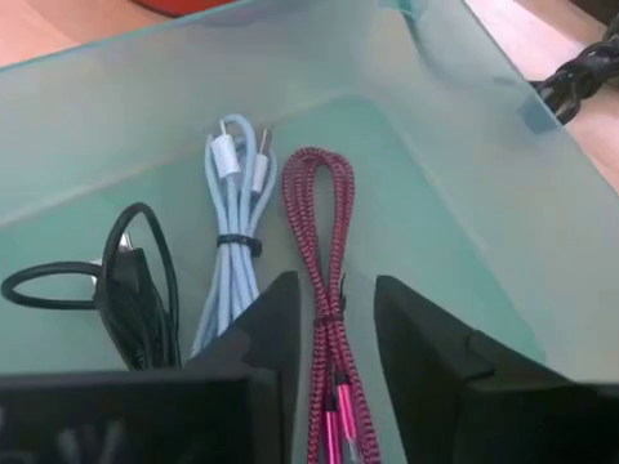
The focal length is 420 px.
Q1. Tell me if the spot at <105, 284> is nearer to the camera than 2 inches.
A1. No

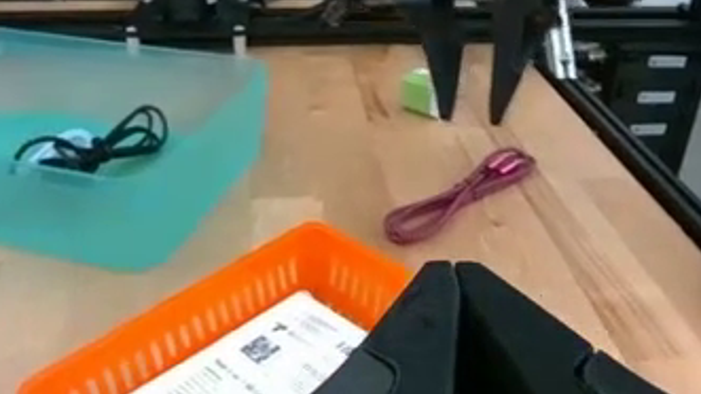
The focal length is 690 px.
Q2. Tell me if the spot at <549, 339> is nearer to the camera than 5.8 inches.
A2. Yes

